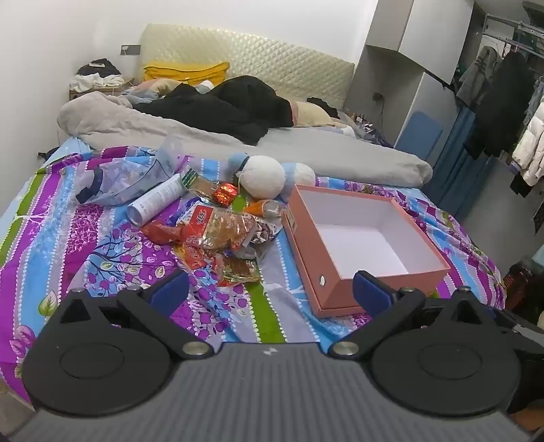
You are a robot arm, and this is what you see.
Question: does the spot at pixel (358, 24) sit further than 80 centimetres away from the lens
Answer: Yes.

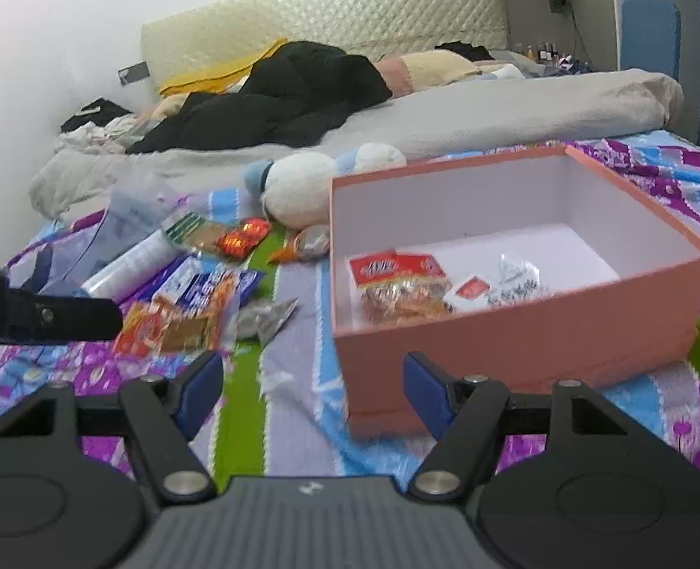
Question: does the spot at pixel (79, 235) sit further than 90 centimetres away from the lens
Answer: No.

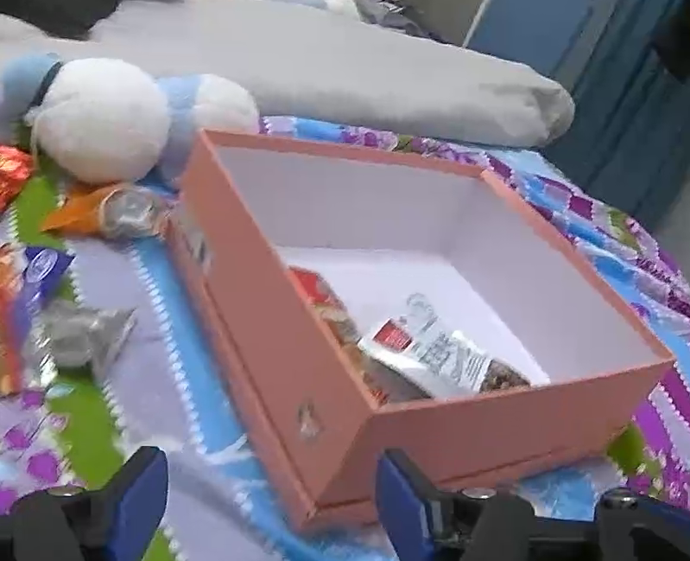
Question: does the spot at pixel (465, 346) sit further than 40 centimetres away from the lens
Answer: Yes.

